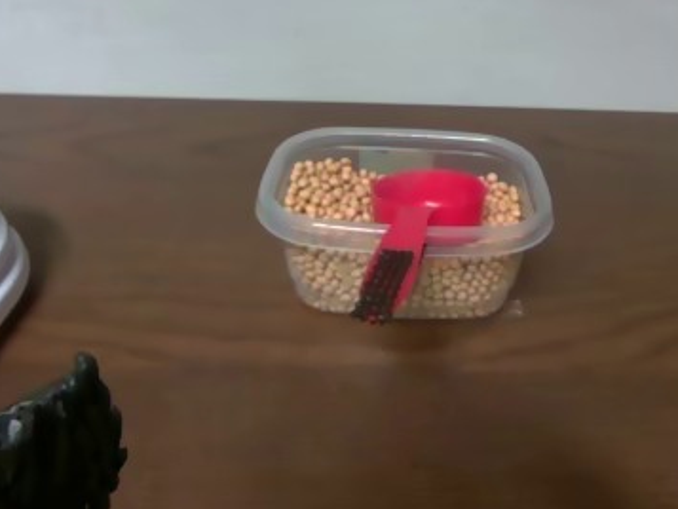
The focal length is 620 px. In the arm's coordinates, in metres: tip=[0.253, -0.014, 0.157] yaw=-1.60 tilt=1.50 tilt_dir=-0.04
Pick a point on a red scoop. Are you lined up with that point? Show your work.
Red scoop: at (422, 213)
Going straight down, the gripper lands: below the image
Gap right in the image: about 0.011 m
Gap up in the image: about 0.204 m
Image right, in the arm's axes = (cos(yaw), sin(yaw)) = (cos(-1.60), sin(-1.60)) = (-0.029, -1.000)
Image up, in the arm's axes = (-sin(yaw), cos(yaw)) = (1.000, -0.029)
Move = gap right * image right + gap up * image up = 0.011 * (-0.029, -1.000) + 0.204 * (1.000, -0.029) = (0.204, -0.017) m
New position = tip + move = (0.253, -0.014) + (0.204, -0.017) = (0.457, -0.031) m
Distance to move = sqrt(0.204^2 + (-0.017)^2) = 0.205 m
Lined up (within 0.02 m)? 0.205 >= 0.02, so no
